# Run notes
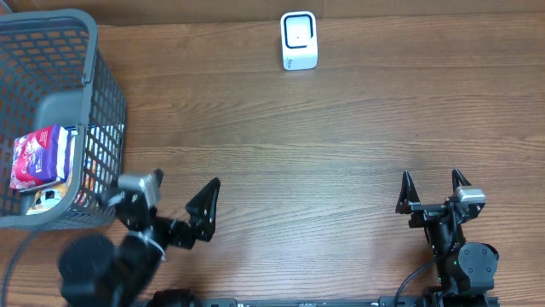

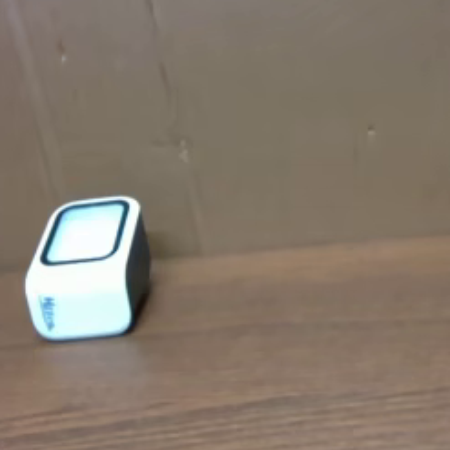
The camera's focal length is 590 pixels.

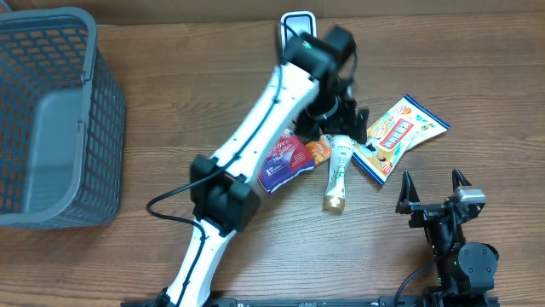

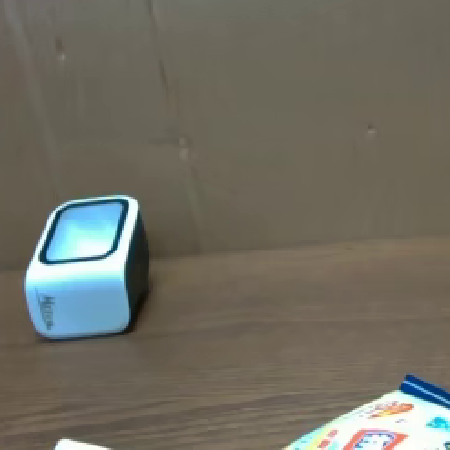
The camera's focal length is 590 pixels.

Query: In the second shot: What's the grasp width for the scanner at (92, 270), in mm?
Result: 103
